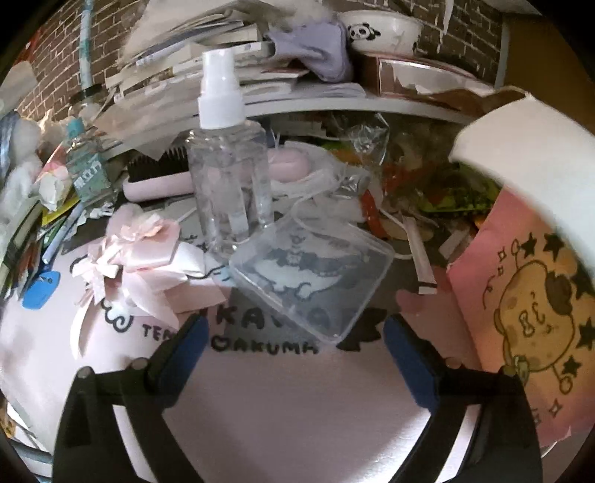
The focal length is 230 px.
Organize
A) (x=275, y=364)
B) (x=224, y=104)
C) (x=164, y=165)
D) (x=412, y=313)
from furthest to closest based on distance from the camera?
1. (x=164, y=165)
2. (x=412, y=313)
3. (x=275, y=364)
4. (x=224, y=104)

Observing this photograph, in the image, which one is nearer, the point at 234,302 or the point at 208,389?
the point at 208,389

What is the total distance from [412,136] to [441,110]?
84 mm

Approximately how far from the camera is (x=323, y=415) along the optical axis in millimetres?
90

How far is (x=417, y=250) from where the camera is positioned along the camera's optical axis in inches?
6.21

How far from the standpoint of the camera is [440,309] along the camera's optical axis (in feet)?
0.427

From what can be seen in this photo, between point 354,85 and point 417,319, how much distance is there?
23.4 centimetres

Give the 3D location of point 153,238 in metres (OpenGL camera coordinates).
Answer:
(-0.092, 0.008, -0.125)

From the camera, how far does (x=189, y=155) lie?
0.334 feet

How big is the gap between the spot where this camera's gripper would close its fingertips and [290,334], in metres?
0.014

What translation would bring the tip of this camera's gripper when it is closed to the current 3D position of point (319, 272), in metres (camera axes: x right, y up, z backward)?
(0.013, 0.022, -0.021)

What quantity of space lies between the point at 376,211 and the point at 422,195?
0.070 metres

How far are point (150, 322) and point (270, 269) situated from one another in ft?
0.286

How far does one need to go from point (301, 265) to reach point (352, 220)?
6.3cm

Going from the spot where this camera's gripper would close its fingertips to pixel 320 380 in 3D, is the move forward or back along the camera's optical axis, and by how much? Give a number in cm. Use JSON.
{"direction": "back", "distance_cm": 2.7}

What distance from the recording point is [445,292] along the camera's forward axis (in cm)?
13.9

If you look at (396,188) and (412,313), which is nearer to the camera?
(412,313)

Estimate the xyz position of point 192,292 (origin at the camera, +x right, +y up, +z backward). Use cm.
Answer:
(-6.7, -2.7, -13.4)

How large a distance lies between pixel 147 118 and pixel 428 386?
326 mm

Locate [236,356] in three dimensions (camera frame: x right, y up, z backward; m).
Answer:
(-0.032, -0.056, -0.109)

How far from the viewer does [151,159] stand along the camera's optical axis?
0.178m

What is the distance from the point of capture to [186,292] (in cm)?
13.3

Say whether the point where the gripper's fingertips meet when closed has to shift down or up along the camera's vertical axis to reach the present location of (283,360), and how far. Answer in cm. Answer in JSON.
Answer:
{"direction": "down", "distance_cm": 2.0}

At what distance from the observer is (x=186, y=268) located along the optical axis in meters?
0.128

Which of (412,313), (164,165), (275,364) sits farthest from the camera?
(164,165)

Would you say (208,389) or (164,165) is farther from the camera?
(164,165)

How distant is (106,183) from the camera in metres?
0.184
